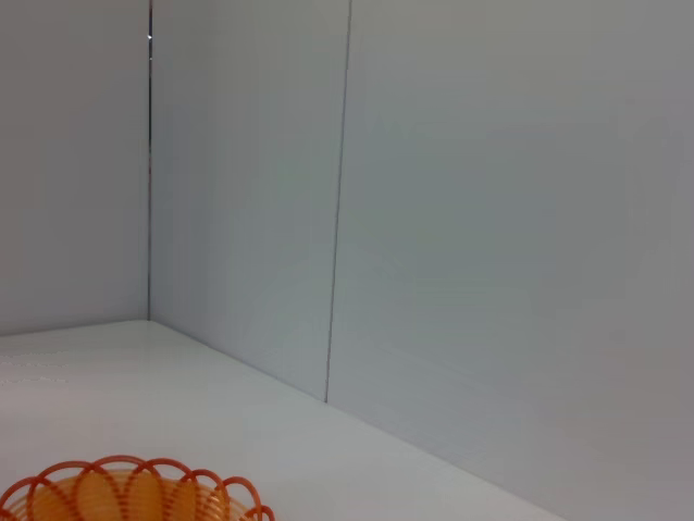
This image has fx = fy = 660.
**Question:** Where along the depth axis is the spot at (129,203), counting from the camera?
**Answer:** It's 87.4 cm away.

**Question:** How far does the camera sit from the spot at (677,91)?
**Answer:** Roughly 38.1 cm.

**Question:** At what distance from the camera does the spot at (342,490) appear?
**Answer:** It's 49.4 cm away.

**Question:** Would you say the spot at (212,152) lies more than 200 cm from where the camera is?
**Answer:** no

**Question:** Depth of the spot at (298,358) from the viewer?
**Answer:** It's about 68.3 cm away.

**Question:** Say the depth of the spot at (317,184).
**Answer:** It's 62.9 cm away.

